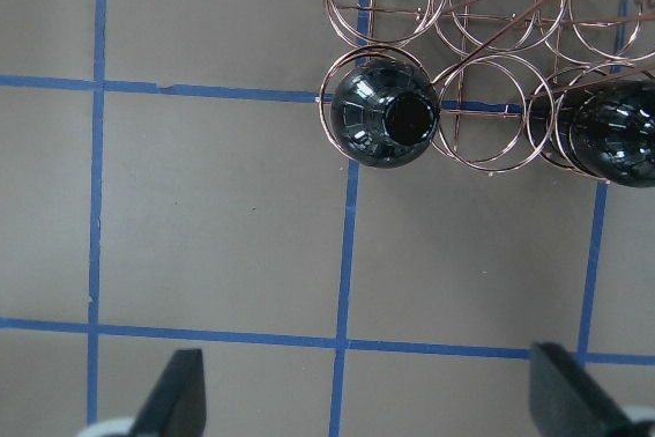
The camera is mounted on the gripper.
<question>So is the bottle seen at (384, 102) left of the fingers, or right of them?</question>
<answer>Right</answer>
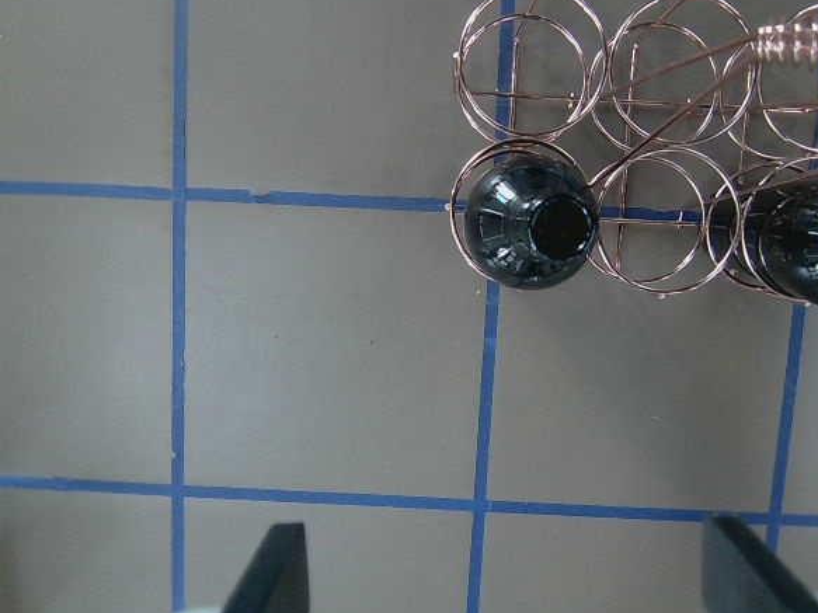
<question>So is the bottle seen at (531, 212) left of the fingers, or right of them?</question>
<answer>Right</answer>
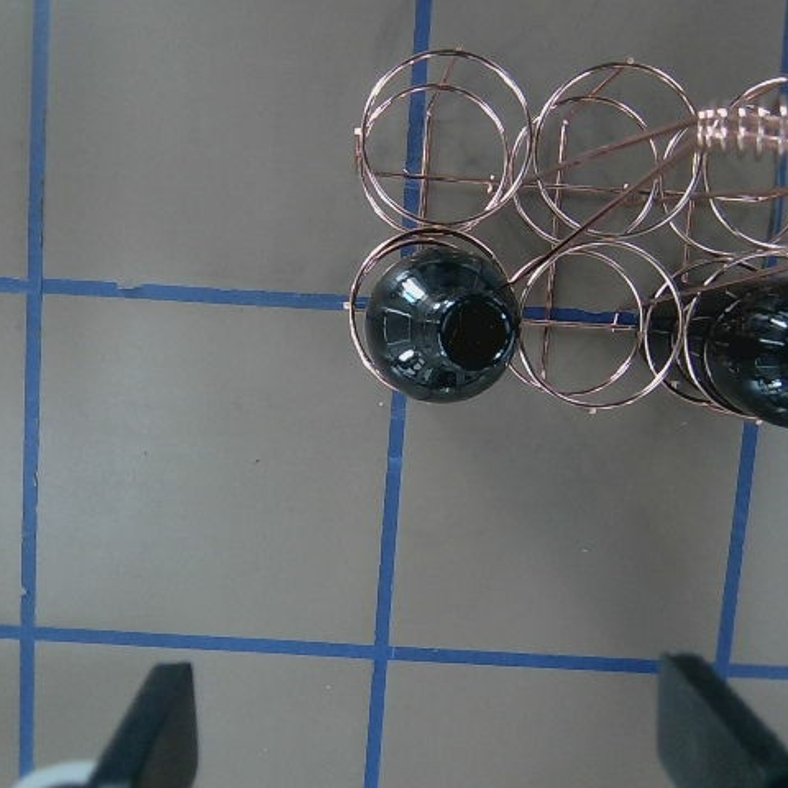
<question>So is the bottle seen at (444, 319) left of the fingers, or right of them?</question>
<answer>Right</answer>
